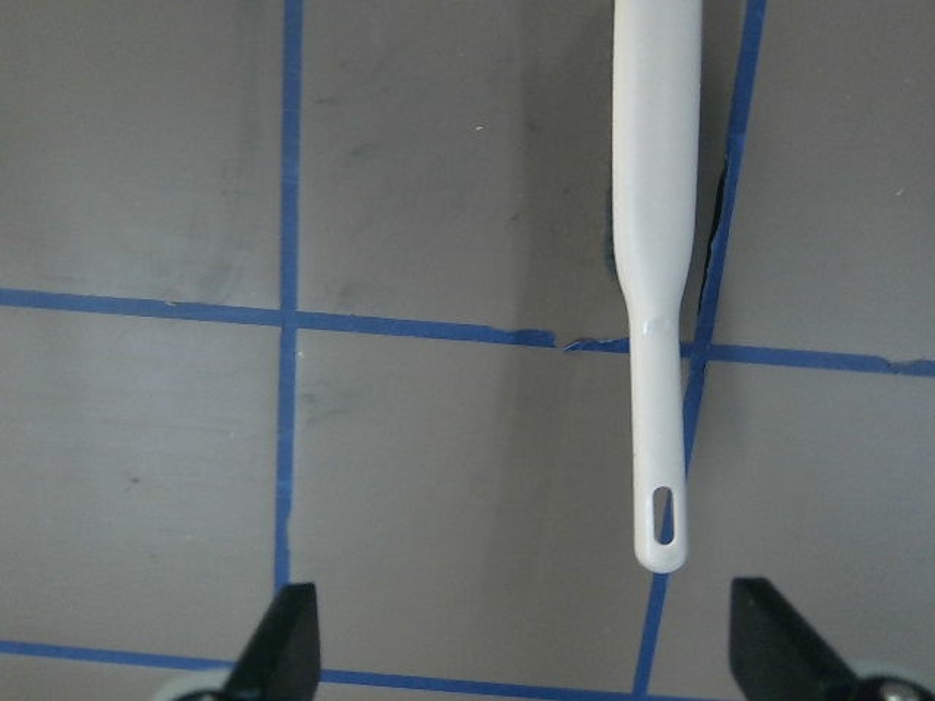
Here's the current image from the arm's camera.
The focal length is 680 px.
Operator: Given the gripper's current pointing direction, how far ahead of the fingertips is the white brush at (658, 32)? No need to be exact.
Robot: 6 inches
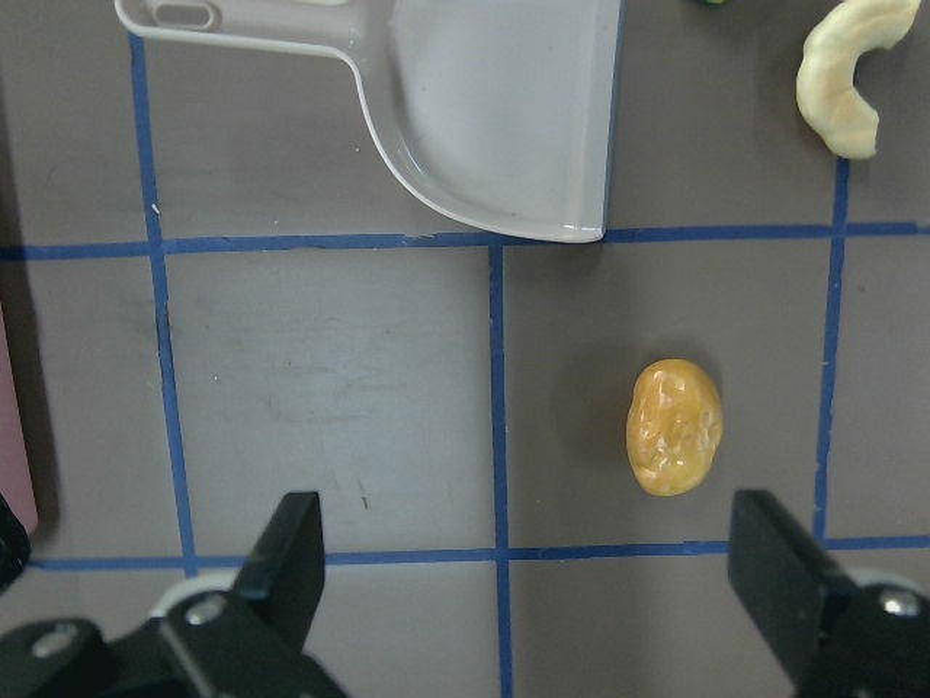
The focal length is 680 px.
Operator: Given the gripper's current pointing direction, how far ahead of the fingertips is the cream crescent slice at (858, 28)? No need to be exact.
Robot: 12 inches
